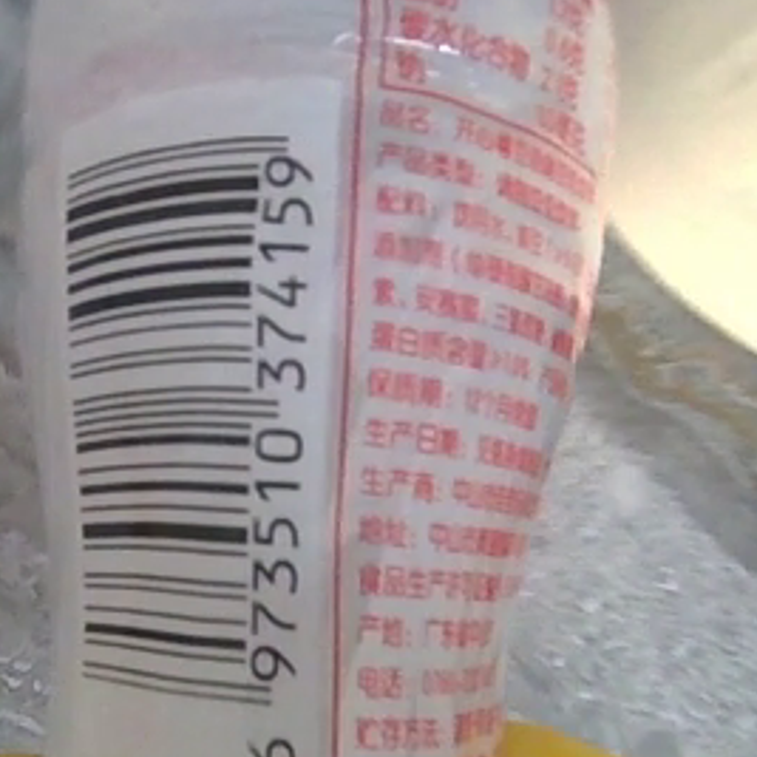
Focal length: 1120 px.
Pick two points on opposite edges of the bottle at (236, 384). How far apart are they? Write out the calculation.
Physical span ~ 3.9 cm
Endpoints: (30, 381), (569, 389)
Span in pixels = sqrt((569 - 30)**2 + (389 - 381)**2) = 539 px
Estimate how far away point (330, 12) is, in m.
0.073
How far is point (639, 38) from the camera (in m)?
0.213
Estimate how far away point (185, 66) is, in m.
0.075
